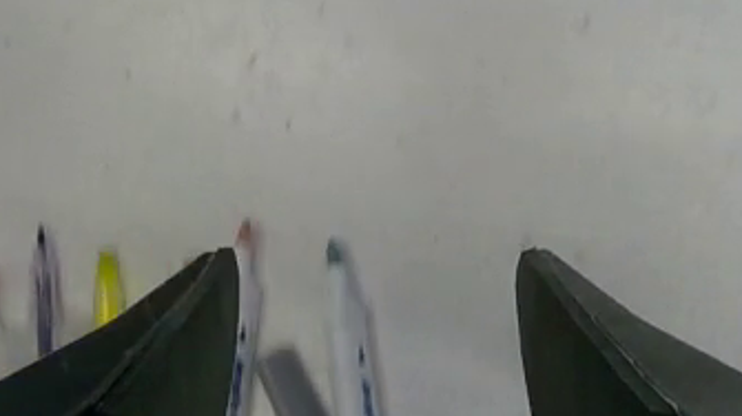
Measured along the approach axis, the fingertips are short of the pen near column 353, row 352 by 3.2 centimeters.
The side-to-side move that centers the gripper on the pen near column 353, row 352 is 0.7 centimeters left.
